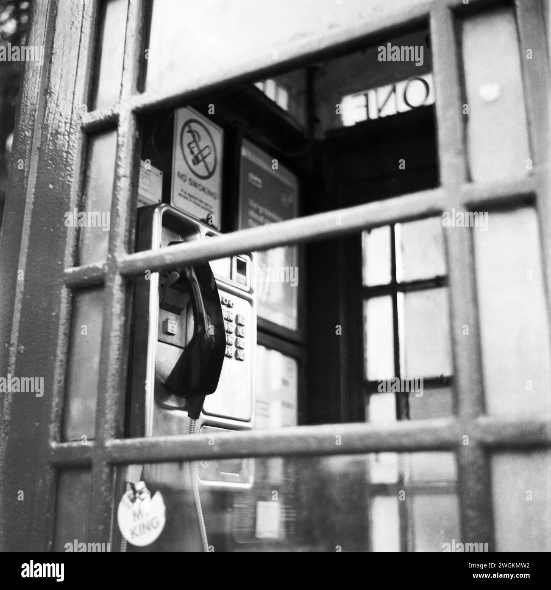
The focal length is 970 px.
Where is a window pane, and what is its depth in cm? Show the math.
Location: (494, 96)
Edges: (488, 13), (499, 179)
Apparent size = sqrt((499 - 488)^2 + (179 - 13)^2) = 166 px
Real size: about 21.3 cm
Distance from the camera = focal length * real size / apparent size = 970 * 21.3 / 166 = 124.5 cm
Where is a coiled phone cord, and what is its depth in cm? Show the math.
Location: (196, 494)
Edges: (190, 419), (205, 551)
Apparent size = sqrt((205 - 190)^2 + (551 - 419)^2) = 133 px
Real size: about 21.9 cm
Distance from the camera = focal length * real size / apparent size = 970 * 21.9 / 133 = 159.7 cm
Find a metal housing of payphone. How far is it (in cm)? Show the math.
Location: (171, 343)
Edges: (178, 210), (204, 484)
Apparent size = sqrt((204 - 178)^2 + (484 - 210)^2) = 275 px
Real size: about 50.7 cm
Distance from the camera = focal length * real size / apparent size = 970 * 50.7 / 275 = 178.8 cm
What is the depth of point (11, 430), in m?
1.557
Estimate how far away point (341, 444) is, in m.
1.219
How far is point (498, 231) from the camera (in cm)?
121.3
